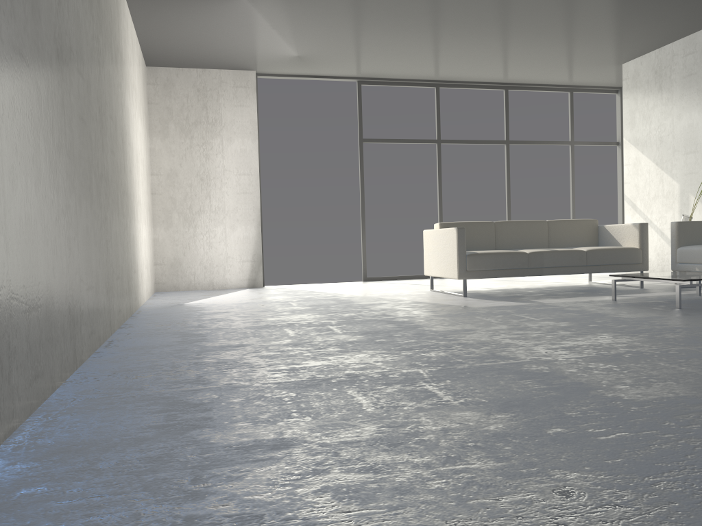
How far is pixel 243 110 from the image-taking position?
6.97 meters

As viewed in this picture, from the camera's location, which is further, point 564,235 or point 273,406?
point 564,235

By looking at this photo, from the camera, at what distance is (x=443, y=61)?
6.86 metres

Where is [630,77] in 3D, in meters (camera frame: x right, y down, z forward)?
(3.24, -2.16, 7.04)

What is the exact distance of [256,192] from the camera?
703cm

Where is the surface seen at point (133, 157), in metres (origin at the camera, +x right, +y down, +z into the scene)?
(-1.79, -0.87, 5.00)

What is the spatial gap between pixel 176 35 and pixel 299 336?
12.6 feet

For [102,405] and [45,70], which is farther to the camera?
[45,70]

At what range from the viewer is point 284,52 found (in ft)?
20.8

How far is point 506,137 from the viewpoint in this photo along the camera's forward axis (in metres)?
7.95

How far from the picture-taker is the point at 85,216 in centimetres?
280

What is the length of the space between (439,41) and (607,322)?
3.80 meters

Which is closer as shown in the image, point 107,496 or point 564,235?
point 107,496

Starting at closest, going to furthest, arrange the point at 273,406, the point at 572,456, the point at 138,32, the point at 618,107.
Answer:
the point at 572,456, the point at 273,406, the point at 138,32, the point at 618,107

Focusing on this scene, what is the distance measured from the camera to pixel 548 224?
595 centimetres

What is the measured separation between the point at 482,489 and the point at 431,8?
193 inches

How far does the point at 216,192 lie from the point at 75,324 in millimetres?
4561

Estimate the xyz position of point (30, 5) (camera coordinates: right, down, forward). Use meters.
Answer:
(-1.05, -0.84, 1.99)

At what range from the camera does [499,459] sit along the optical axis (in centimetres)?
134

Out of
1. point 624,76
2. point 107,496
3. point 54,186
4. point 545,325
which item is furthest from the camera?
point 624,76

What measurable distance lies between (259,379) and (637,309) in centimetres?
281

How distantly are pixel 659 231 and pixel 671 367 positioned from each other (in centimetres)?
505

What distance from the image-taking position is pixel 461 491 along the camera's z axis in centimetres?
118
